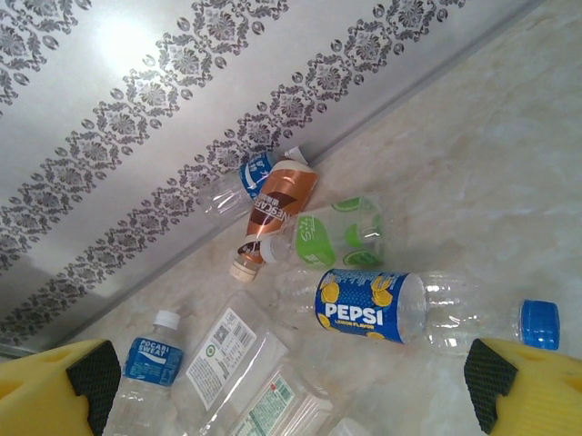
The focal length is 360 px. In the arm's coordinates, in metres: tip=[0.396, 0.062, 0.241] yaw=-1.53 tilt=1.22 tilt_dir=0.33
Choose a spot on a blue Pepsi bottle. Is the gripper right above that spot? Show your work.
Blue Pepsi bottle: at (369, 304)
Going straight down, the gripper lands: below the picture
Offset right in the picture: about -0.052 m
Offset up in the picture: about 0.092 m
Picture right, in the arm's axes = (cos(yaw), sin(yaw)) = (cos(-1.53), sin(-1.53)) = (0.041, -0.999)
Picture up, in the arm's axes = (-sin(yaw), cos(yaw)) = (0.999, 0.041)
Move = offset right * picture right + offset up * picture up = -0.052 * (0.041, -0.999) + 0.092 * (0.999, 0.041) = (0.090, 0.056) m
New position = tip + move = (0.396, 0.062) + (0.090, 0.056) = (0.486, 0.118) m
Length of the move = sqrt(0.090^2 + 0.056^2) = 0.106 m
Lined up (within 0.02 m)? 0.106 >= 0.02, so no
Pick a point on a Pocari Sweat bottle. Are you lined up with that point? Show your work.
Pocari Sweat bottle: at (150, 361)
Going straight down, the gripper lands: below the picture
Offset right in the picture: about -0.348 m
Offset up in the picture: about 0.105 m
Picture right, in the arm's axes = (cos(yaw), sin(yaw)) = (cos(-1.53), sin(-1.53)) = (0.041, -0.999)
Picture up, in the arm's axes = (-sin(yaw), cos(yaw)) = (0.999, 0.041)
Move = offset right * picture right + offset up * picture up = -0.348 * (0.041, -0.999) + 0.105 * (0.999, 0.041) = (0.091, 0.352) m
New position = tip + move = (0.396, 0.062) + (0.091, 0.352) = (0.487, 0.414) m
Length of the move = sqrt(0.091^2 + 0.352^2) = 0.364 m
Lined up (within 0.02 m)? 0.364 >= 0.02, so no
